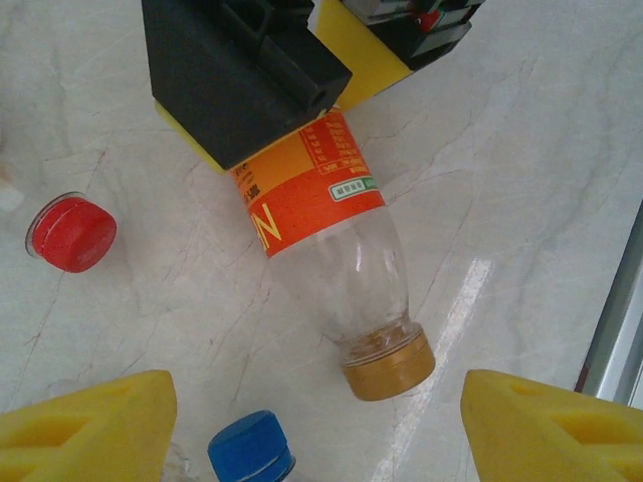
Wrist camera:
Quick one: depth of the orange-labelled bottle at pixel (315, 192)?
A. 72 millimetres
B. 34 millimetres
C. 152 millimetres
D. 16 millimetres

C. 152 millimetres

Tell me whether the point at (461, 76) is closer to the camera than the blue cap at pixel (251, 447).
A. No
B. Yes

A. No

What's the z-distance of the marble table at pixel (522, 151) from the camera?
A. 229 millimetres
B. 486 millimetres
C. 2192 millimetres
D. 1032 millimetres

A. 229 millimetres

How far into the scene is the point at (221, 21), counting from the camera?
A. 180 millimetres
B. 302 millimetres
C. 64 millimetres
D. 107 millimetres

D. 107 millimetres

